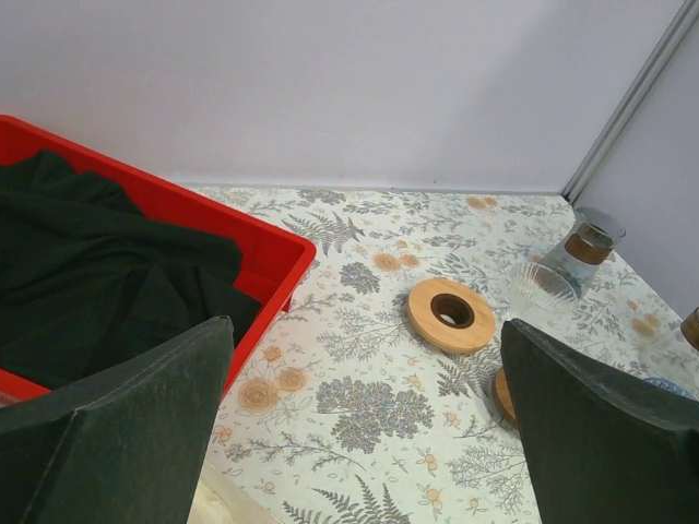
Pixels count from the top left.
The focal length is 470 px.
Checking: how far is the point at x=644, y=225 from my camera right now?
889mm.
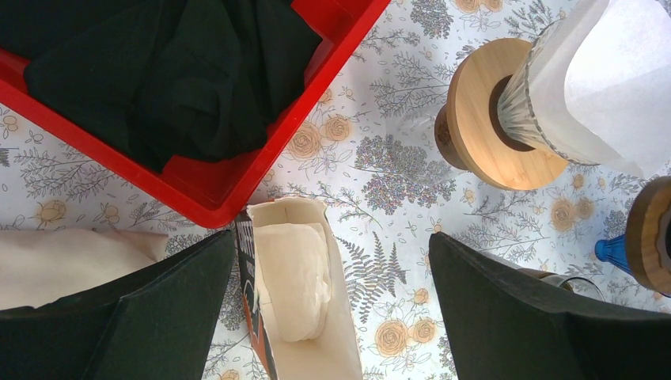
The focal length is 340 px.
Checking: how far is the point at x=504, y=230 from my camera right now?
428mm.
